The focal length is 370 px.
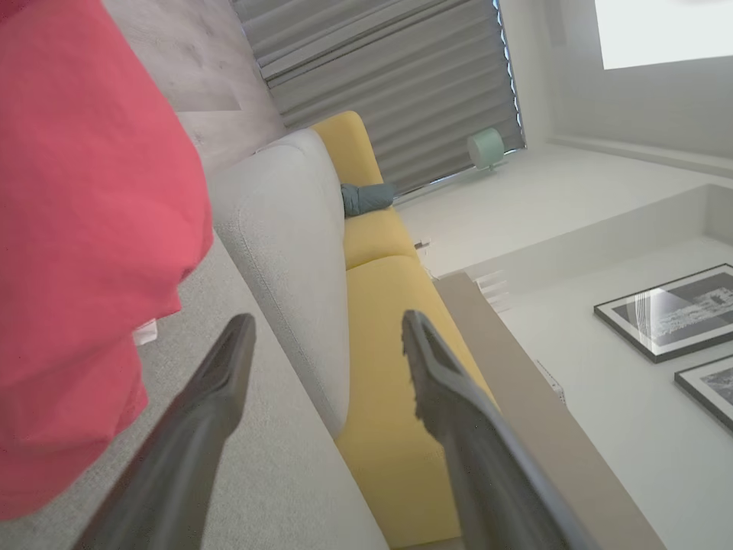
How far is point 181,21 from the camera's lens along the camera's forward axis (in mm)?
1662

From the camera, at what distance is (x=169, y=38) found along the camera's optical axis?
1461mm

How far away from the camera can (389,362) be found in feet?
3.47

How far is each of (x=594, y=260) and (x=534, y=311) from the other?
0.46 meters

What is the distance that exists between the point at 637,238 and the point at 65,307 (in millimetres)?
2524

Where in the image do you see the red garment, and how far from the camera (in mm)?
[13, 244], 86 mm

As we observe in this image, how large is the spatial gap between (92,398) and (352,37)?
3.80m

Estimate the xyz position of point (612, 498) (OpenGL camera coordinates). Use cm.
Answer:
(57.2, -51.9, -88.2)

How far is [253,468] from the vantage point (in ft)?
0.98

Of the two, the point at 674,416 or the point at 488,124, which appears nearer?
the point at 674,416

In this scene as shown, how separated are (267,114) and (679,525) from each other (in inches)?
126.00

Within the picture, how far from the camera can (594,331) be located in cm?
175.9

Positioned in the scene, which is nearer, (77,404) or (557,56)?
(77,404)

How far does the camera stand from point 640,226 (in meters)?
2.08

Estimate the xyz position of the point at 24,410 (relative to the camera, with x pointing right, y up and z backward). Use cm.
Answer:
(-10.5, -4.2, -10.0)

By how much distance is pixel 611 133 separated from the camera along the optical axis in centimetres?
298.0

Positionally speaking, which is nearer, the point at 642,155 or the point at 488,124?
the point at 642,155

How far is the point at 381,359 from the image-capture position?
108.3cm
